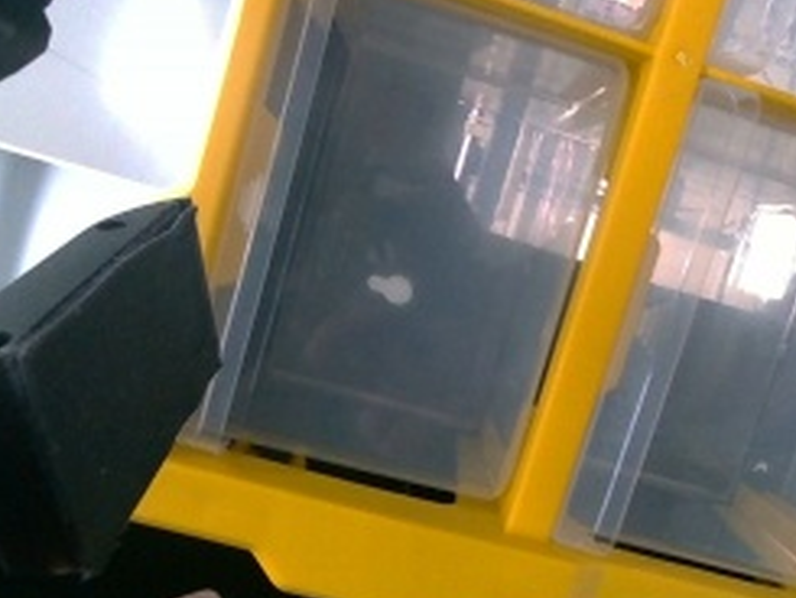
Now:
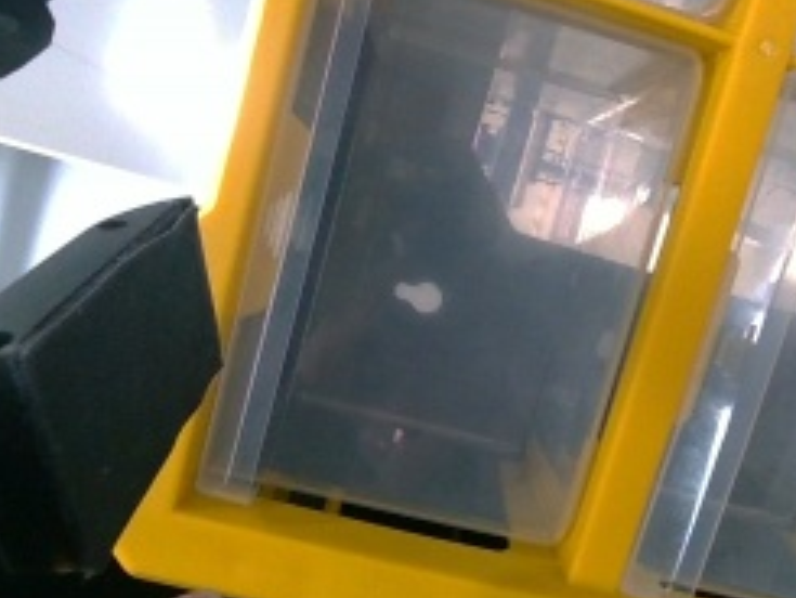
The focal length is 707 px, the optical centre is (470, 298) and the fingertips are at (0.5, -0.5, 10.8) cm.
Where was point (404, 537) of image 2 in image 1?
[363, 490]
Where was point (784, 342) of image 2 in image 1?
[695, 323]
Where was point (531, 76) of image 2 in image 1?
[485, 82]
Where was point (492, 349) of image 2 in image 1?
[448, 331]
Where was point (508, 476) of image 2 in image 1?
[463, 446]
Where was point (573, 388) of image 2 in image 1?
[517, 367]
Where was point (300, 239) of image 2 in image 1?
[269, 215]
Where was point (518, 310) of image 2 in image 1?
[471, 296]
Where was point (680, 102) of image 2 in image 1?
[610, 106]
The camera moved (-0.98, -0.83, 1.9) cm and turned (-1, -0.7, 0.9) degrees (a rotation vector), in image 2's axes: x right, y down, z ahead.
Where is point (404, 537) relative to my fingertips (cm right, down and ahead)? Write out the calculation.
Match in image 1: (363, 490)
Lens distortion: small
Without the rotation = (363, 490) rotated by (1, 0.7, -0.9) degrees = (375, 478)
Parallax in y = 478 - 537 = -59 px
Pixels from centre = 478 - 298 = 180 px
Depth = (focal length * move down - pixels from centre * move ahead) / parallax = (707 * (-0.83) - 180 * 1.9) / (-59) = (-586.81 - 342) / (-59) = -928.81 / (-59) = 15.7 cm
Right of the camera = (x - centre x) * depth / focal length = (404 - 470) * 15.7 / 707 = -1.5 cm
Down from the camera = (y - centre y) * depth / focal length = (537 - 298) * 15.7 / 707 = 5.3 cm
Offset = (right, down, depth) - fingertips = (-1.5, 5.3, 15.7) - (0.5, -0.5, 10.8) = (-2.0, 5.8, 4.9) cm
Would closing now pinch that exact spot? no
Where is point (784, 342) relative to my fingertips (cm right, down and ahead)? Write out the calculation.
Match in image 1: (695, 323)
Lens distortion: small
Without the rotation = (695, 323) rotated by (1, 0.7, -0.9) degrees = (705, 307)
Parallax in x = 705 - 784 = -79 px
Pixels from centre = 705 - 470 = 235 px
Depth = (focal length * move right - pixels from centre * move ahead) / parallax = (707 * (-0.98) - 235 * 1.9) / (-79) = (-692.86 - 446.5) / (-79) = -1139.36 / (-79) = 14.4 cm
Right of the camera = (x - centre x) * depth / focal length = (784 - 470) * 14.4 / 707 = 6.4 cm
Down from the camera = (y - centre y) * depth / focal length = (342 - 298) * 14.4 / 707 = 0.9 cm
Offset = (right, down, depth) - fingertips = (6.4, 0.9, 14.4) - (0.5, -0.5, 10.8) = (5.9, 1.4, 3.6) cm
Would closing now pinch that exact spot? no
